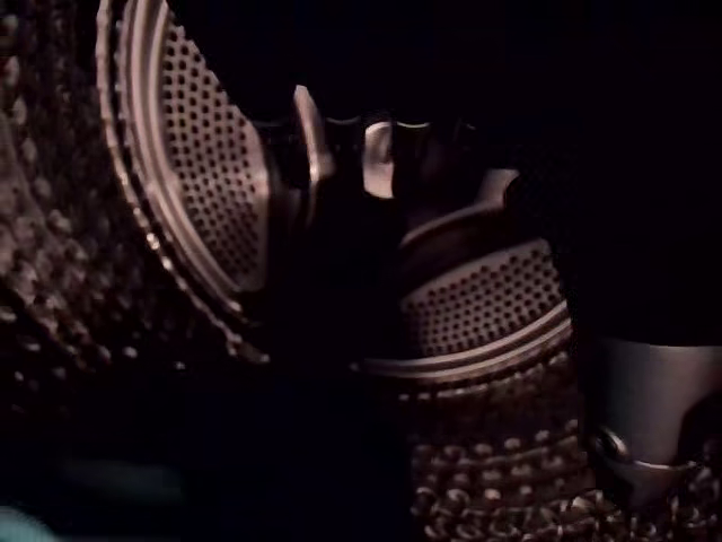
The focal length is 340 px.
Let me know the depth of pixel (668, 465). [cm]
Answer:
8 cm
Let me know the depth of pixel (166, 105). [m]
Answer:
0.38 m
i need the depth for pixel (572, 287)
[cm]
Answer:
8 cm
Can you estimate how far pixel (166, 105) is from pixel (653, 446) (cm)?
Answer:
48 cm
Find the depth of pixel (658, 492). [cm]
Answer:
8 cm
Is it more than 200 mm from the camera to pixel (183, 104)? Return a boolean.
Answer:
True
